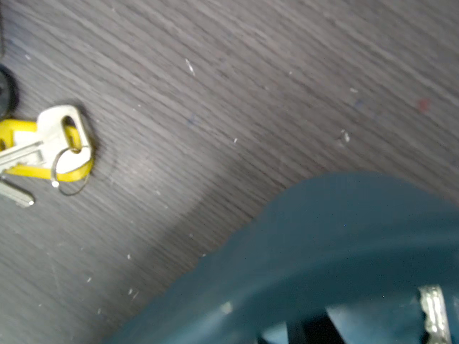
From the viewpoint of someone looking back toward the camera, is the bare silver key at (35, 153) on their right or left?
Right
For a person standing where the camera is and facing the same way, which hand, right or left, is farther from the bare silver key at (35, 153)?
Right
